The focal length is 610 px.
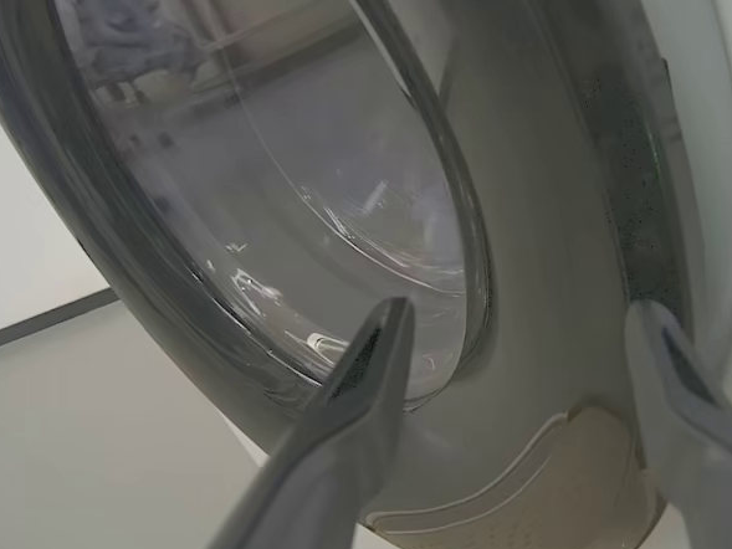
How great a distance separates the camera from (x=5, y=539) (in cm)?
99.0

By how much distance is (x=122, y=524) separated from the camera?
905 millimetres

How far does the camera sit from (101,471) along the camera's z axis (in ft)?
3.400

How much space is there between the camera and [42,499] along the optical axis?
1043 mm

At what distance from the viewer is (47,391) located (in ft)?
4.573

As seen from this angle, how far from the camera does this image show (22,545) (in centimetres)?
96.1

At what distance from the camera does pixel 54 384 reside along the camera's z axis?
1412mm
